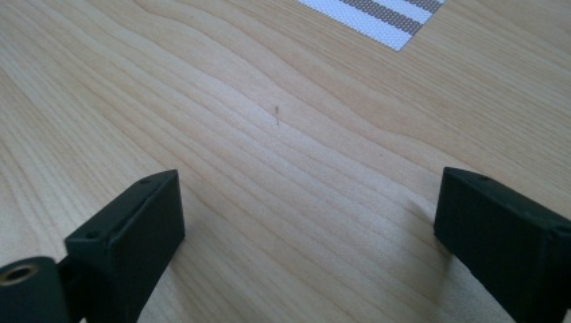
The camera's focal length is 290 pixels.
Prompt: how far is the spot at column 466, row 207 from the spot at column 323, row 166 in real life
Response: 51 mm

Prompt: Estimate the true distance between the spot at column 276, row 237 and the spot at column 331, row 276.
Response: 22 mm

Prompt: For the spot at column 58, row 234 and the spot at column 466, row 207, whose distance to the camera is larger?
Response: The spot at column 58, row 234

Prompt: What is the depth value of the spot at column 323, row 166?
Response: 113 mm

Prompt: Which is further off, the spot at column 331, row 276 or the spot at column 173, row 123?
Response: The spot at column 173, row 123

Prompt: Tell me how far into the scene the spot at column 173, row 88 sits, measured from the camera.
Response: 130 mm

